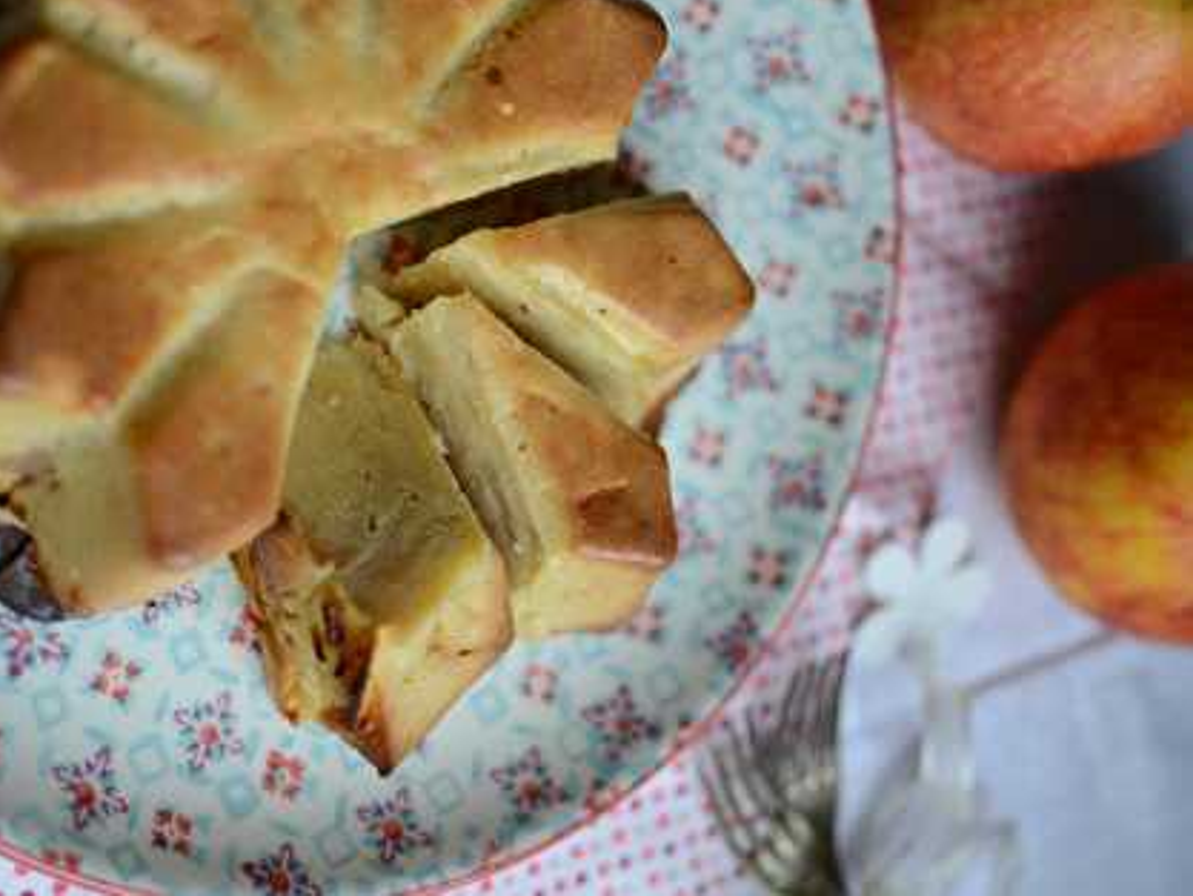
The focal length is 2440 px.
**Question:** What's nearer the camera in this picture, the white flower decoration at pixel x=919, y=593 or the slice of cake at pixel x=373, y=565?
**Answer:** slice of cake

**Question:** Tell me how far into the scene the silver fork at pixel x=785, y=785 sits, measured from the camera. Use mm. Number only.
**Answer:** 519

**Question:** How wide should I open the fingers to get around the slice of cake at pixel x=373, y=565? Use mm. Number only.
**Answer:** 47

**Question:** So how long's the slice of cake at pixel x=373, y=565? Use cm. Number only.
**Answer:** 7.9

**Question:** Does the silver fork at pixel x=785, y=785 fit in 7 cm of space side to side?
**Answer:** Yes.

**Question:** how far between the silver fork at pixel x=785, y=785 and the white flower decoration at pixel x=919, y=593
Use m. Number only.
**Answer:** 0.053

